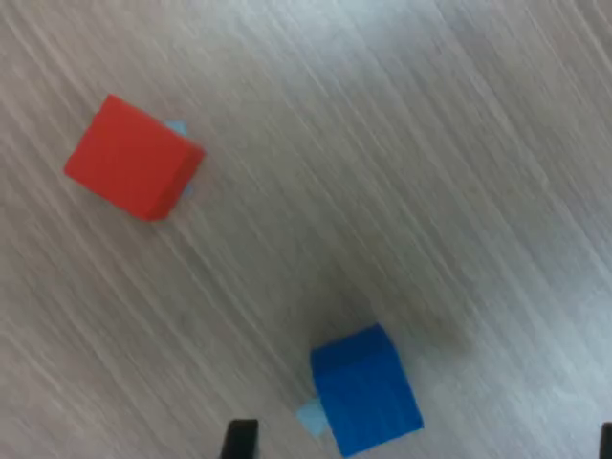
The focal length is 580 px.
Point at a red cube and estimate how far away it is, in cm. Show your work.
Pixel: (128, 158)
Opposite edges: (110, 201), (158, 122)
Apparent size = sqrt((158 - 110)^2 + (201 - 122)^2) = 92 px
True size: about 2.5 cm
Depth = focal length * true size / apparent size = 580 * 2.5 / 92 = 15.8 cm
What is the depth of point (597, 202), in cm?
18.9
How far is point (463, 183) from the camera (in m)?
0.19
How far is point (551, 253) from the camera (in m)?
0.19
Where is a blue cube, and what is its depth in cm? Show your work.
Pixel: (368, 402)
Opposite edges: (322, 405), (403, 374)
Apparent size = sqrt((403 - 322)^2 + (405 - 374)^2) = 87 px
True size: about 2.4 cm
Depth = focal length * true size / apparent size = 580 * 2.4 / 87 = 16.0 cm
